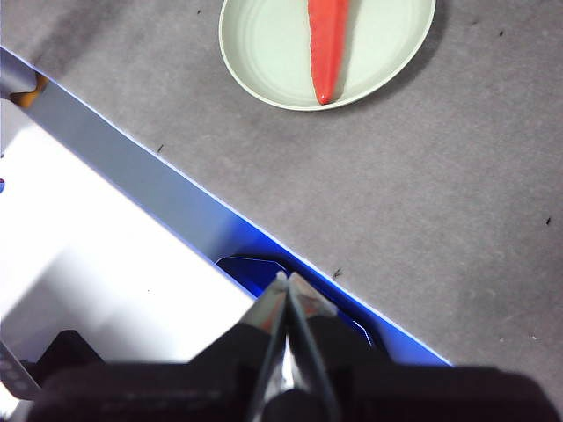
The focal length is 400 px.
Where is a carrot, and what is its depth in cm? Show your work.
Location: (327, 13)
Edges: (310, 52), (342, 52)
Size in pixels = 342 - 310 = 32 px
Real size ≈ 2.9 cm
Distance from the camera = focal length * real size / size in pixels = 400 * 2.9 / 32 = 36.2 cm
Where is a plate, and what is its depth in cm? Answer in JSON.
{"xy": [265, 37], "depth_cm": 40.1}
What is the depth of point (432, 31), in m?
0.358
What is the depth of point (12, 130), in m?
0.456
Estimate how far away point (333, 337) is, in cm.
9.1
